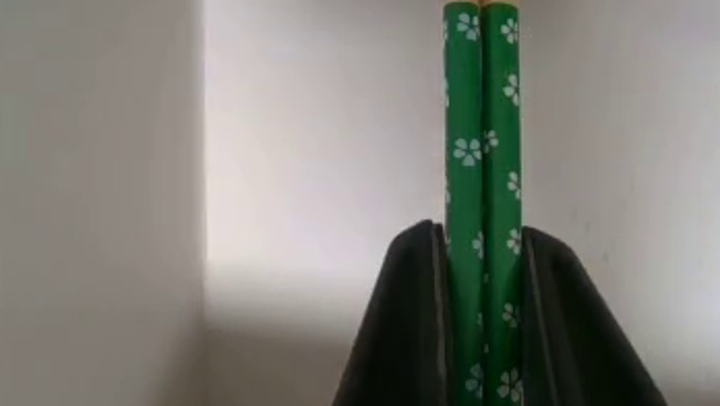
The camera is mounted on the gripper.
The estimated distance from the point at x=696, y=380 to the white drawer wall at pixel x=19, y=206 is 22.4cm.
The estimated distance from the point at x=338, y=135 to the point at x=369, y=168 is 1.6cm.
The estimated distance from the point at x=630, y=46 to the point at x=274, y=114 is 12.3cm.
